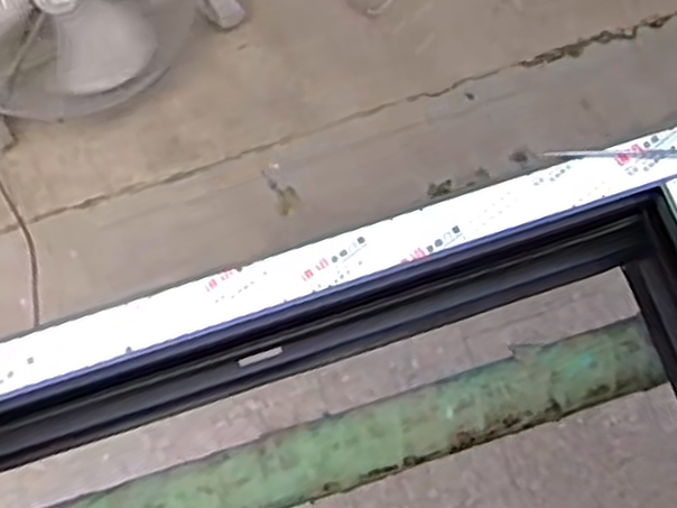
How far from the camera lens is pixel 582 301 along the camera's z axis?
1677 mm

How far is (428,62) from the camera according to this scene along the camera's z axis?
1952mm

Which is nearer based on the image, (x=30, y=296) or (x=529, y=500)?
(x=529, y=500)

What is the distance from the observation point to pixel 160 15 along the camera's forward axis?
180.3 cm

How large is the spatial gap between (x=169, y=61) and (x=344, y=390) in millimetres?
779

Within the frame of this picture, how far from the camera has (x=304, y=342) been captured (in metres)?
0.598

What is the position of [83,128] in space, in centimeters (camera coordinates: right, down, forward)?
(-54.5, -27.3, 190.6)

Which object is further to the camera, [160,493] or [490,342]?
[490,342]

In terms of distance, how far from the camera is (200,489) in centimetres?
58.4

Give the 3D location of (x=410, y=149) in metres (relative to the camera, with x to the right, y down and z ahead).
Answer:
(0.165, -0.236, 1.928)

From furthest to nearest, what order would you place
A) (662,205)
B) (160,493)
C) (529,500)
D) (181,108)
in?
(181,108)
(529,500)
(160,493)
(662,205)

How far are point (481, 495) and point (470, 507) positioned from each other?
0.104 feet

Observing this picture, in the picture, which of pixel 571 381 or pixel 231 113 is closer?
pixel 571 381

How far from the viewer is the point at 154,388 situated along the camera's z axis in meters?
0.594

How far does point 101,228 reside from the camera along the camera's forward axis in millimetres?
1897

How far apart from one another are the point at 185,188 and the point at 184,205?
0.120ft

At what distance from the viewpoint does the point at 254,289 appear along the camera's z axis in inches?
21.39

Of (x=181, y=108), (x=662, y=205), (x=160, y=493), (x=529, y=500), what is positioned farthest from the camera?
(x=181, y=108)

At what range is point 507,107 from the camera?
1.923 meters

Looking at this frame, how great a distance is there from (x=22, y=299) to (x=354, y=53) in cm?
90.9

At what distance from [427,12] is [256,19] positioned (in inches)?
17.41

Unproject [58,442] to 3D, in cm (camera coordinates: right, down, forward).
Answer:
(-18.6, 12.6, 61.0)

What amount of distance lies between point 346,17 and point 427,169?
439 mm
